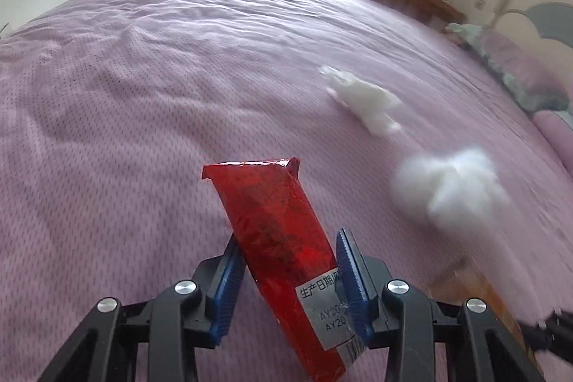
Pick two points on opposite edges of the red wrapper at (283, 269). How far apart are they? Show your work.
Real size ≈ 3.2 cm
Edge pixels: (256, 283), (330, 246)
Size in pixels = sqrt((330 - 256)^2 + (283 - 246)^2) = 83 px
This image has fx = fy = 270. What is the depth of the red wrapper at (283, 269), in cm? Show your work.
Depth = focal length * real size / size in pixels = 270 * 3.2 / 83 = 10.4 cm
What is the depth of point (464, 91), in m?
0.515
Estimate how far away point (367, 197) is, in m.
0.177
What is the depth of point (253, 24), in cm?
34.3
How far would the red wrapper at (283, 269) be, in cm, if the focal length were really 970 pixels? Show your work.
Depth = focal length * real size / size in pixels = 970 * 3.2 / 83 = 37.4 cm
